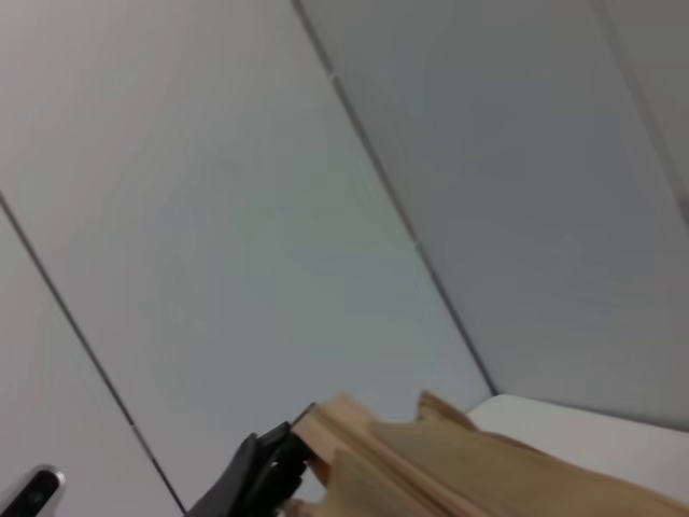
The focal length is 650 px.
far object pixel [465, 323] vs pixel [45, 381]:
pixel [465, 323]
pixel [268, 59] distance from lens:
79.2 centimetres
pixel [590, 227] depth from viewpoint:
56.2 centimetres
